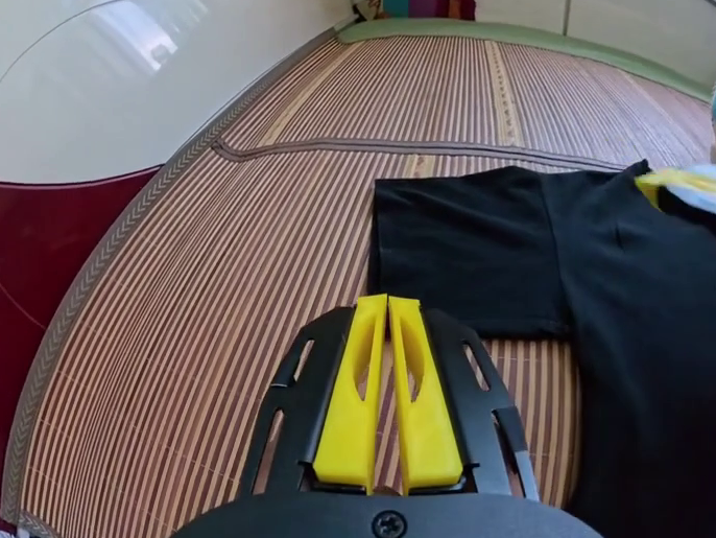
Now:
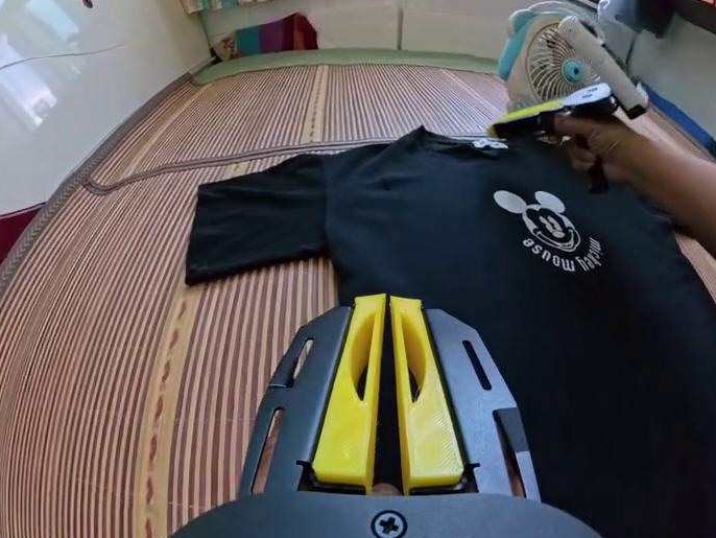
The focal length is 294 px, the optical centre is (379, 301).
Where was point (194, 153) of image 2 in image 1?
[358, 130]
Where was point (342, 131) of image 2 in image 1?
[546, 137]
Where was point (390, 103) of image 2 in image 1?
[587, 108]
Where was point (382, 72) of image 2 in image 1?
[560, 62]
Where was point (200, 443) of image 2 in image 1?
out of view
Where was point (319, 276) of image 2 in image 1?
[555, 368]
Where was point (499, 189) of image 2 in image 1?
out of view
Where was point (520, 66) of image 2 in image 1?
out of view
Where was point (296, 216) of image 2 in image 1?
[522, 266]
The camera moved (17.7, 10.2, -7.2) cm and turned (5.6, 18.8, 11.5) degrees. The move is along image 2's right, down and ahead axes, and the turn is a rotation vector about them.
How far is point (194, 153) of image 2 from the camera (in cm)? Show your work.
In image 1: (358, 130)
Lens distortion: too large to triangulate
Estimated depth ≈ 59.1 cm
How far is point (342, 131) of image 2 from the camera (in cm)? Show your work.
In image 1: (546, 137)
Lens distortion: too large to triangulate
Estimated depth ≈ 63.6 cm
